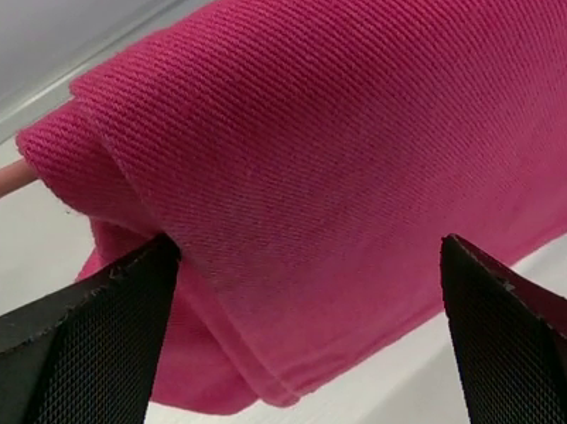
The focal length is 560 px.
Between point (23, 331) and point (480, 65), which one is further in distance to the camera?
point (480, 65)

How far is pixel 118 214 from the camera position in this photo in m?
0.122

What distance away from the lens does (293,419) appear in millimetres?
424

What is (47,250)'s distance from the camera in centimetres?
50.4

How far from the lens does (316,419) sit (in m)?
0.422

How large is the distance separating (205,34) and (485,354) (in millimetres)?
85

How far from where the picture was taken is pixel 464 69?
13.2cm

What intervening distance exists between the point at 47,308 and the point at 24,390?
2.3 centimetres

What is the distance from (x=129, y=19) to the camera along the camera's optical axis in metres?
0.623

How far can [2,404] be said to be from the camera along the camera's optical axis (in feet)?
0.233

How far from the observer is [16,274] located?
50.0 cm

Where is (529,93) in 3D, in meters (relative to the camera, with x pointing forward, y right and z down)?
(0.154, 0.071, -0.034)

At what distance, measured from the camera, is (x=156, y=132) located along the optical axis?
110mm

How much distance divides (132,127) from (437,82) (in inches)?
2.83

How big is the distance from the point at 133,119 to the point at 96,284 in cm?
3.2

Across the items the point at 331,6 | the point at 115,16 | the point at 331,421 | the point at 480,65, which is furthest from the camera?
the point at 115,16

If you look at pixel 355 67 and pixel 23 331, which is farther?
pixel 355 67

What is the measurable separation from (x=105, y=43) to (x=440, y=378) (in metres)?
0.482

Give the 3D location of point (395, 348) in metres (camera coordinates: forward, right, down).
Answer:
(0.431, 0.087, 0.105)

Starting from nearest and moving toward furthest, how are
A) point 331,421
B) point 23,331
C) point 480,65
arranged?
point 23,331, point 480,65, point 331,421

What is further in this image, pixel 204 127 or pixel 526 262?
pixel 526 262

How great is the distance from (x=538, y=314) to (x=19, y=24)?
0.615 m

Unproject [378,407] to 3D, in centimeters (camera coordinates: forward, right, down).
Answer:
(41.8, 7.1, 14.5)
